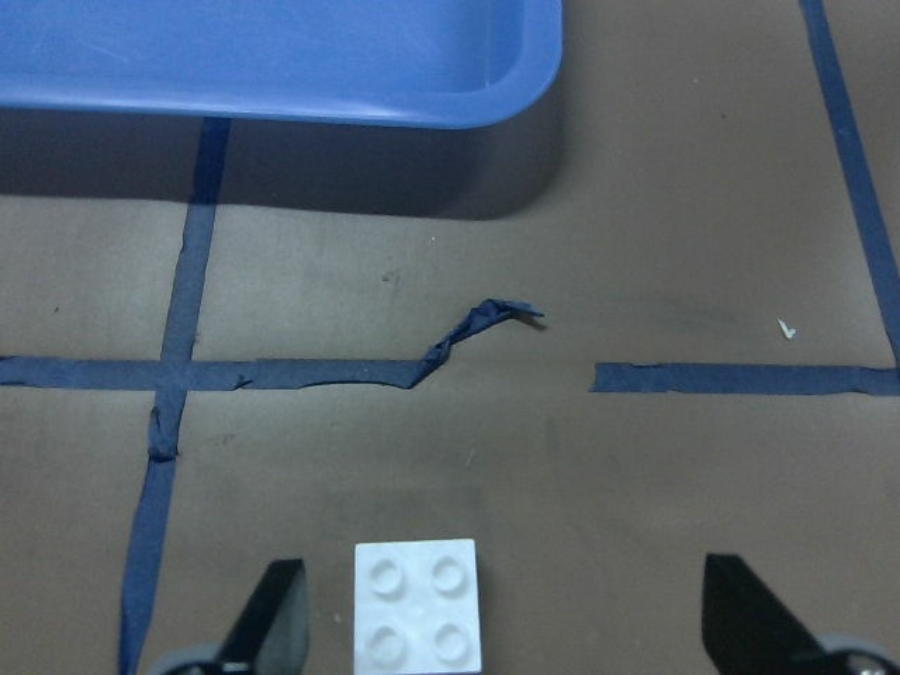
[INFO] the blue tray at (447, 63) L/R of the fingertips: left
[INFO] the blue tray along-axis distance ahead of gripper: 115 mm
[INFO] Aim at the blue tray image vertical direction: up
